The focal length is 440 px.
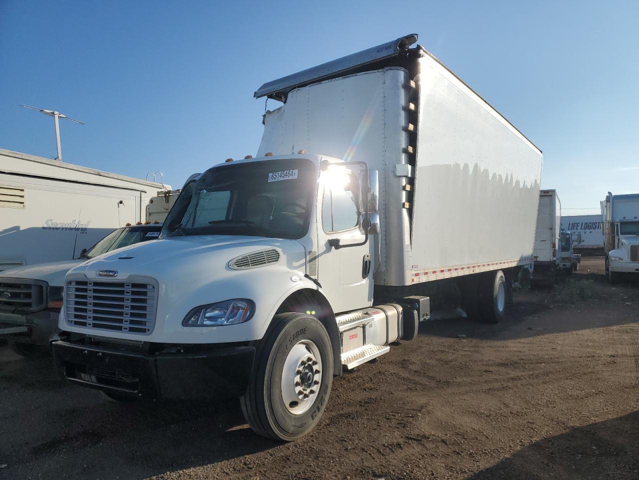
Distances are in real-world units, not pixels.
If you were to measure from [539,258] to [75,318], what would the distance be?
16560 mm

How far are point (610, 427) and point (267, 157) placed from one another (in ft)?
14.2

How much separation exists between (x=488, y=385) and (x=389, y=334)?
4.35ft

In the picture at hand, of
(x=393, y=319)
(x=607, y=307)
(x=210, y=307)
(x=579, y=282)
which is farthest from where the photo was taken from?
(x=579, y=282)

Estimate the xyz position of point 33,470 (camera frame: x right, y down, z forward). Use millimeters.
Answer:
(-2179, 1753, 3389)

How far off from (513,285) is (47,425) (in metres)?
10.9

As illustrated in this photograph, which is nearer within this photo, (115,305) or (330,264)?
(115,305)

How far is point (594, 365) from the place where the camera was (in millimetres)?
6160

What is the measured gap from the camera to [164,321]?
327 cm

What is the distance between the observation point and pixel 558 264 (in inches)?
830

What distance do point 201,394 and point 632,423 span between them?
392 cm

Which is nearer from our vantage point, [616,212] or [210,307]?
[210,307]

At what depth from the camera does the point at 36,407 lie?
4742 millimetres

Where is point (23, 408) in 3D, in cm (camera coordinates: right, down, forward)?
(-314, 178, 471)

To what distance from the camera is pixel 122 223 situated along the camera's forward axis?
1013 cm

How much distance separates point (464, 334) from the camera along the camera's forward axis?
848cm

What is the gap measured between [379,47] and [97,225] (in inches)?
273

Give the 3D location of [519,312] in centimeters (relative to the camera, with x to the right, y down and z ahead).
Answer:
(512, 185, 1139)

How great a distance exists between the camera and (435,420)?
4.31 m

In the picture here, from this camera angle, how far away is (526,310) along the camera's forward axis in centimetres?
1170

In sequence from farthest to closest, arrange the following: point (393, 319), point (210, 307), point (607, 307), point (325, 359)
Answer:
1. point (607, 307)
2. point (393, 319)
3. point (325, 359)
4. point (210, 307)

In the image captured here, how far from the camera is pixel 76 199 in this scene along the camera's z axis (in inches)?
355

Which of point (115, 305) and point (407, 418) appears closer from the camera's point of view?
point (115, 305)
